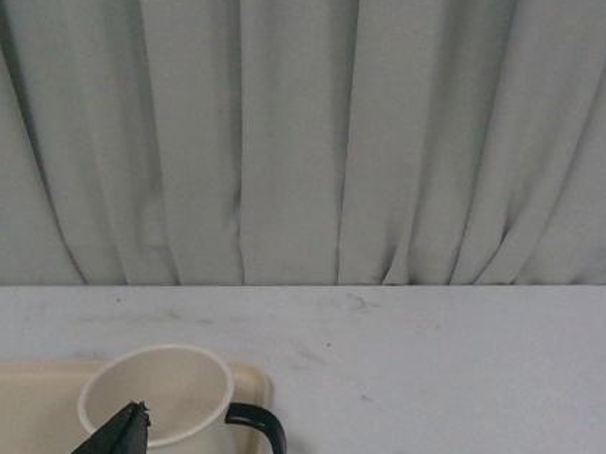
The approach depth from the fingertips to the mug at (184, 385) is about 10 in.
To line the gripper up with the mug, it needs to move 4 in to the left.
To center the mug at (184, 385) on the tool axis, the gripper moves 4 in to the left and 8 in down.
